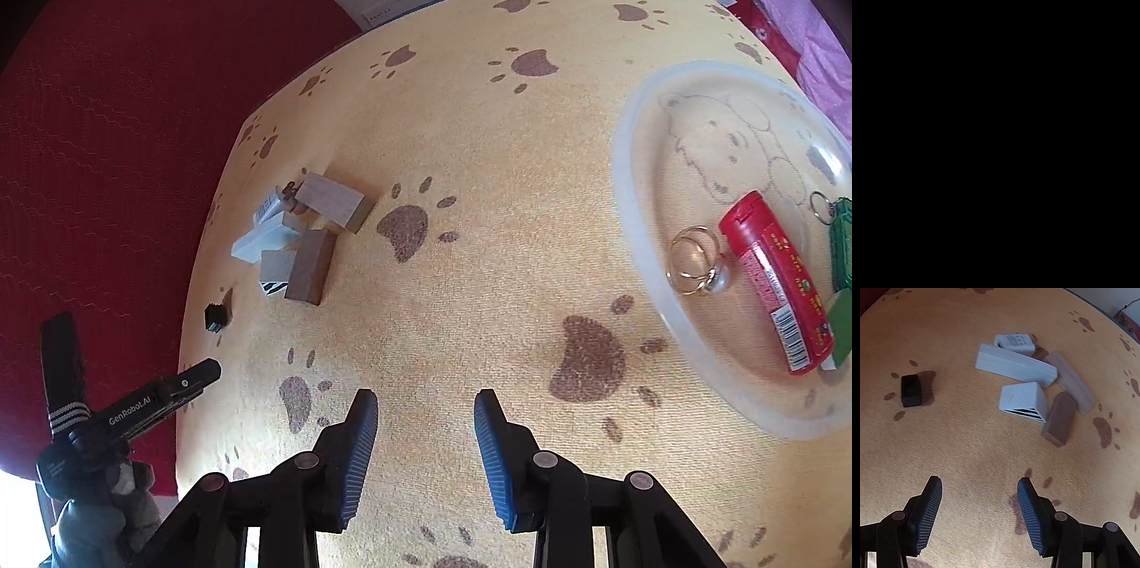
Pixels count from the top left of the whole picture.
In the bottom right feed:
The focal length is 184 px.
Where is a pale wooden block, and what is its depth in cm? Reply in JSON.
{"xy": [1070, 380], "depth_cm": 20.6}
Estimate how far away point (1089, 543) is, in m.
0.061
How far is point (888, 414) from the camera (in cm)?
17.2
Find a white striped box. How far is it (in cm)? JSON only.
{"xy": [1023, 401], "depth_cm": 17.9}
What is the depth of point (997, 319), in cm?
23.4
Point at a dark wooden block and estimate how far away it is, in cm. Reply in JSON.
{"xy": [1060, 419], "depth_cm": 18.7}
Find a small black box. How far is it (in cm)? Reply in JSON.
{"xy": [910, 390], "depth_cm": 16.1}
